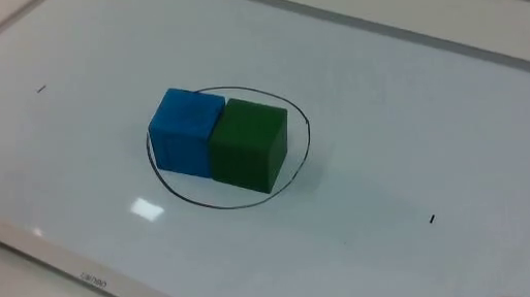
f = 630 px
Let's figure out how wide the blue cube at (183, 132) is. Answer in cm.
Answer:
4.9 centimeters.
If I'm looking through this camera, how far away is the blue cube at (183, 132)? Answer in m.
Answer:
0.481 meters.
